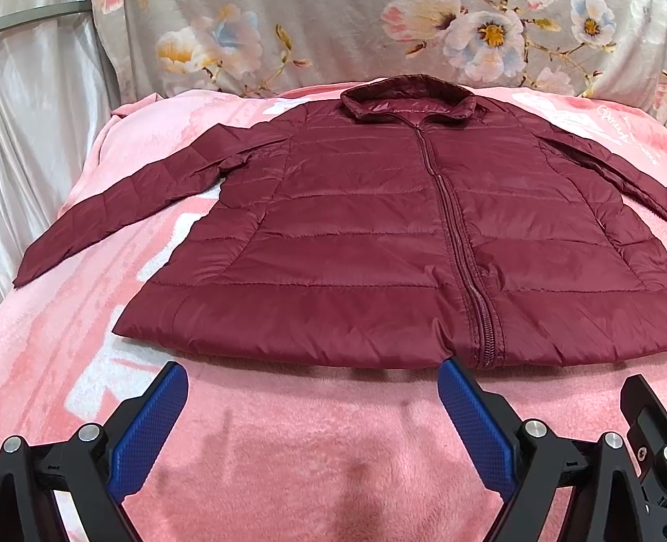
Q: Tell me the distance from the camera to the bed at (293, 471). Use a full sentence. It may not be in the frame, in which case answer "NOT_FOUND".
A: The z-distance from the camera to the bed at (293, 471) is 14.2 cm.
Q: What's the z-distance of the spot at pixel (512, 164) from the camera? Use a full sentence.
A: The camera is separated from the spot at pixel (512, 164) by 32.0 cm.
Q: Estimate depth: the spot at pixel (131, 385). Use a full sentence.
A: The scene depth at the spot at pixel (131, 385) is 18.9 cm.
